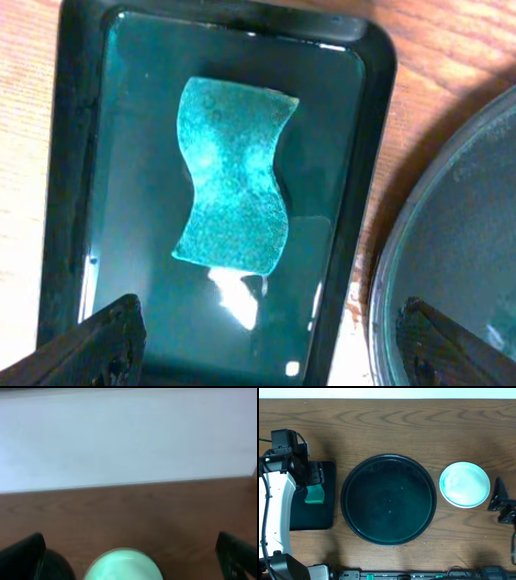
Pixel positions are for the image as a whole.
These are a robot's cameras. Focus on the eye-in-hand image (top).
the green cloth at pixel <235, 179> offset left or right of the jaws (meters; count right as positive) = -0.02
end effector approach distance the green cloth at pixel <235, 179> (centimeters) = 13
